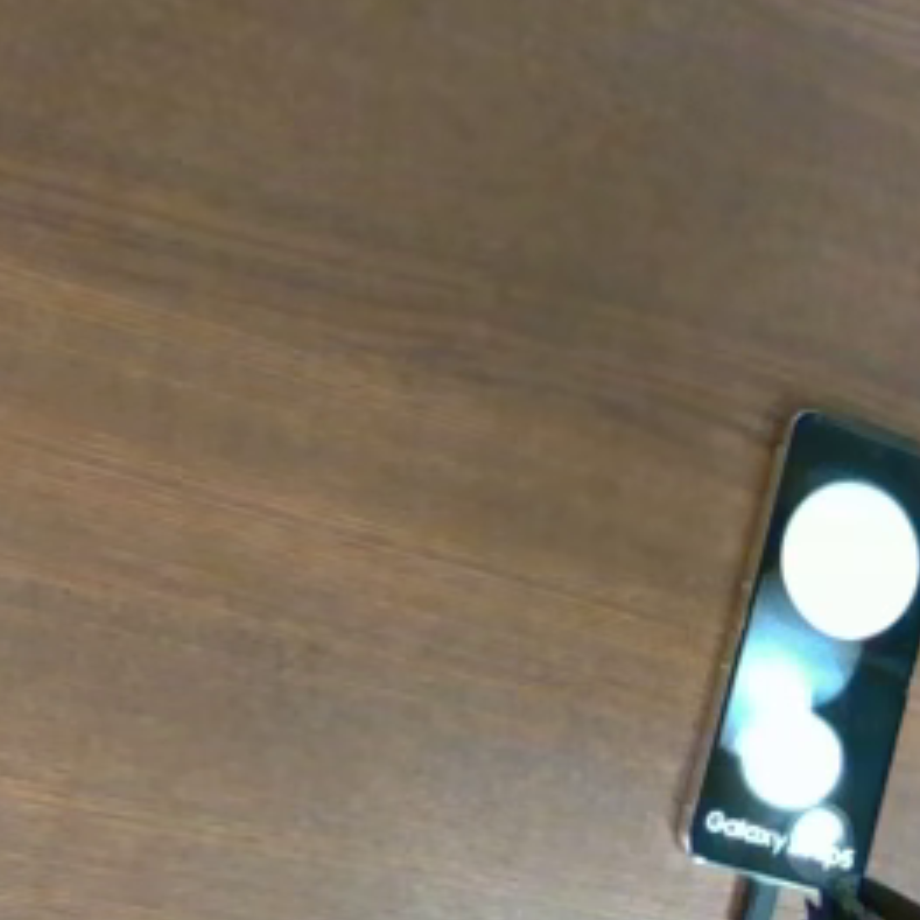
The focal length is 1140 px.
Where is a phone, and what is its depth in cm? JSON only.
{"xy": [788, 792], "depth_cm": 39.7}
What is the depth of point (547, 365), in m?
0.394
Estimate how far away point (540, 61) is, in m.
0.400
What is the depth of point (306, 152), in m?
0.382
